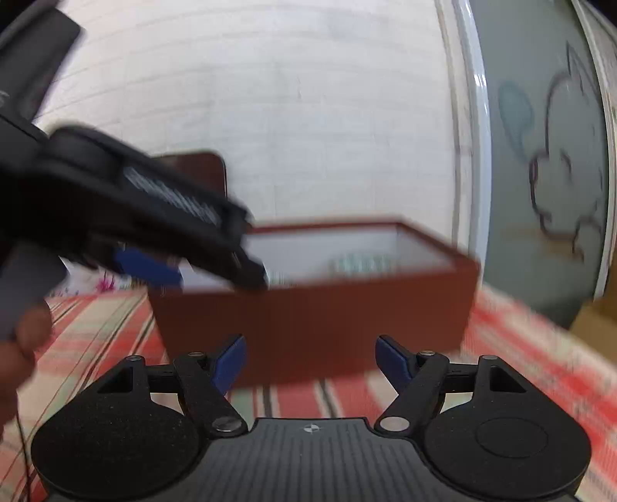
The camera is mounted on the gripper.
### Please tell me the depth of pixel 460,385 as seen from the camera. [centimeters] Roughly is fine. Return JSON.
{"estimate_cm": 8}

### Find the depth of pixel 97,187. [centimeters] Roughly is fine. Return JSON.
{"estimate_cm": 5}

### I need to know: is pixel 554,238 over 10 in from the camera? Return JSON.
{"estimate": true}

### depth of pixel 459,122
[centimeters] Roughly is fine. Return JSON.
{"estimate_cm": 49}

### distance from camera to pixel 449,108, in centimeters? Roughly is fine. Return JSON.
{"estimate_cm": 50}

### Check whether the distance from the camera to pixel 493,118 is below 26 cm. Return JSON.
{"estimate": false}

